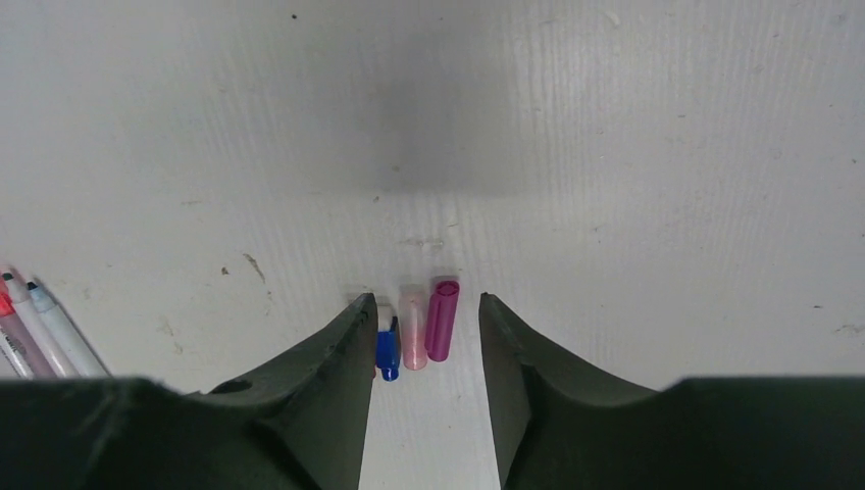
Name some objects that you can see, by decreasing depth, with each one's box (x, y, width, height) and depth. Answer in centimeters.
white marker: [27, 282, 81, 96]; 24.0 cm
white marker: [0, 329, 34, 50]; 23.5 cm
white marker: [2, 273, 76, 105]; 22.5 cm
purple marker cap: [424, 281, 36, 81]; 20.8 cm

